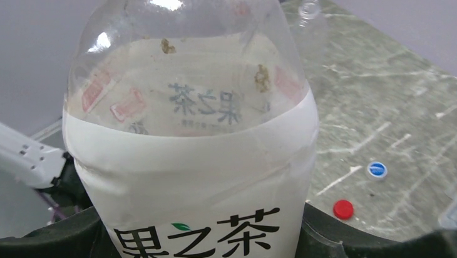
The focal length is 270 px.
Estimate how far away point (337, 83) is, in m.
0.593
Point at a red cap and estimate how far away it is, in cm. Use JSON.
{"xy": [343, 207], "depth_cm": 45.7}
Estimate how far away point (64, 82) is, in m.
0.683
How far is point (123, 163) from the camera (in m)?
0.063
